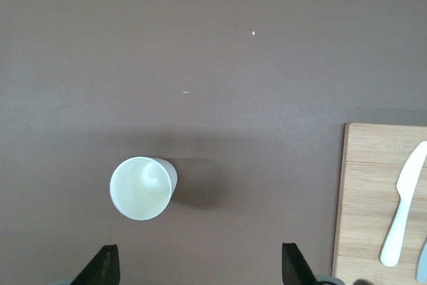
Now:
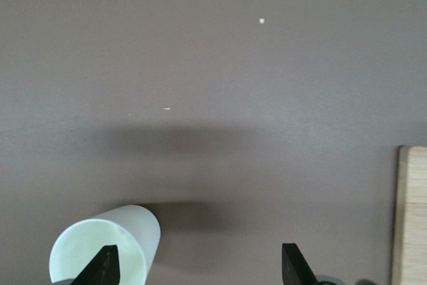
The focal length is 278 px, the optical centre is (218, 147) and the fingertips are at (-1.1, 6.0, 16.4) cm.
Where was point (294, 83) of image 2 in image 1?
[274, 77]
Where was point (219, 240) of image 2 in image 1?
[219, 186]
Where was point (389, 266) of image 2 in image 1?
[335, 208]
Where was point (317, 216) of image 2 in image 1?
[287, 171]
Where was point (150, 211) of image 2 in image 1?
[171, 163]
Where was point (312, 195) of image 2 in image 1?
[284, 155]
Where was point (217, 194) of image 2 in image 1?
[218, 153]
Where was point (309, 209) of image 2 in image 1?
[281, 165]
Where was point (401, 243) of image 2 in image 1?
[342, 189]
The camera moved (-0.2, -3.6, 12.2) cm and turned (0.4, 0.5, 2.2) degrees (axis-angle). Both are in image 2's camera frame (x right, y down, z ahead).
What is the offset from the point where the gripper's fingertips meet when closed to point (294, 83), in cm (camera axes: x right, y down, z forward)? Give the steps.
Same point in image 1: (274, 77)
Lens distortion: small
Without the rotation = (274, 77) rotated by (-0.4, -0.5, -2.2) degrees = (269, 77)
Shift in x = 269 − 294 = -25 px
Pixels from centre = 269 − 218 = 51 px
Depth = (focal length × move right − pixels from centre × move ahead) ÷ shift = (278 × (-0.2) − 51 × 12.2) ÷ (-25) = (-55.6 − 622.2) ÷ (-25) = -677.8 ÷ (-25) = 27.1 cm
Right of the camera = (x − centre x) × depth ÷ focal length = (294 − 218) × 27.1 ÷ 278 = 7.4 cm
Down from the camera = (y − centre y) × depth ÷ focal length = (83 − 147) × 27.1 ÷ 278 = -6.2 cm
Offset = (right, down, depth) − fingertips = (7.4, -6.2, 27.1) − (-1.1, 6.0, 16.4) = (8.5, -12.2, 10.7) cm
If I closed now, would that point be between the fingertips? no
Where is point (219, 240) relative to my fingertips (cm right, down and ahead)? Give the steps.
Same point in image 1: (219, 186)
Lens distortion: small
Without the rotation = (219, 186) rotated by (-0.4, -0.5, -2.2) degrees = (218, 188)
Shift in y = 188 − 240 = -52 px
Pixels from centre = 188 − 147 = 41 px
Depth = (focal length × move down − pixels from centre × move ahead) ÷ shift = (278 × (-3.6) − 41 × 12.2) ÷ (-52) = (-1000.8 − 500.2) ÷ (-52) = -1501 ÷ (-52) = 28.9 cm
Right of the camera = (x − centre x) × depth ÷ focal length = (219 − 218) × 28.9 ÷ 278 = 0.1 cm
Down from the camera = (y − centre y) × depth ÷ focal length = (240 − 147) × 28.9 ÷ 278 = 9.7 cm
Offset = (right, down, depth) − fingertips = (0.1, 9.7, 28.9) − (-1.1, 6.0, 16.4) = (1.2, 3.7, 12.5) cm
If I closed now, would that point be between the fingertips? no
